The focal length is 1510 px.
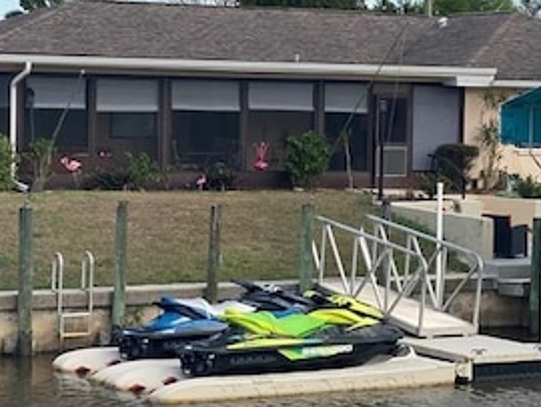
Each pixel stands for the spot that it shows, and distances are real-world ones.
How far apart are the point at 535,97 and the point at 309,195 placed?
300 inches

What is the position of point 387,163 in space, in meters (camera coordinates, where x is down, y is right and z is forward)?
(-0.85, 2.50, 32.00)

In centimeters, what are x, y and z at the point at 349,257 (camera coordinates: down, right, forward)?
(89, 130, 2483)

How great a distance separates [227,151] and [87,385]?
13.7 metres

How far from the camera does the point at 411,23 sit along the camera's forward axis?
37328 millimetres

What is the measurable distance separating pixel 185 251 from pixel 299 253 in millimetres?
1787

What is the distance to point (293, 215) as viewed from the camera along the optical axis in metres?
26.5

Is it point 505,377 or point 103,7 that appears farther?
point 103,7

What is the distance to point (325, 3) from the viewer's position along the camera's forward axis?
178 feet

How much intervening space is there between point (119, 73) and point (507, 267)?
34.6ft

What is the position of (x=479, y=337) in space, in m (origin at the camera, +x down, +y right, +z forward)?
(1.78, 2.78, 20.00)

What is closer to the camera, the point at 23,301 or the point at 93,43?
the point at 23,301

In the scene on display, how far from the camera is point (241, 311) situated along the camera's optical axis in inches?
721

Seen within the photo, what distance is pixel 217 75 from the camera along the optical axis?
102 feet

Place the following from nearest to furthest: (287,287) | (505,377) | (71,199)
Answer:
(505,377) < (287,287) < (71,199)

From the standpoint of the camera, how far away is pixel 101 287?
2141cm

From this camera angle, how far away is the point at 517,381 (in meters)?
18.5

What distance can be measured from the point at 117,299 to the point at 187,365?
310cm

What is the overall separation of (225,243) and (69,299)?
4.40 meters

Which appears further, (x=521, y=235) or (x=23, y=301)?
(x=521, y=235)

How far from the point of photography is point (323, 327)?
60.1ft

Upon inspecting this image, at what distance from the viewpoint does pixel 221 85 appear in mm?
31257

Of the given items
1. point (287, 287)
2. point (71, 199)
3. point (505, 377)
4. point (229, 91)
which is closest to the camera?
point (505, 377)
